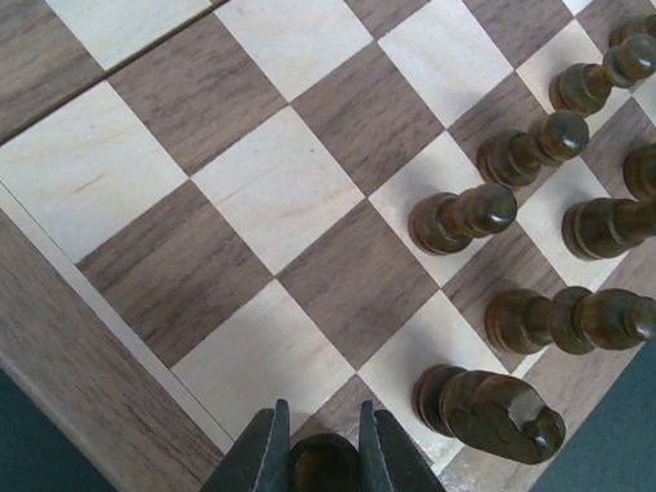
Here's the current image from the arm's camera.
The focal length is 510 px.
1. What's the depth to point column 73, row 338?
4.1 inches
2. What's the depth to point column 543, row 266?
5.5 inches
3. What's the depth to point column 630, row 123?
6.2 inches
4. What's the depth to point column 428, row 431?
4.8 inches
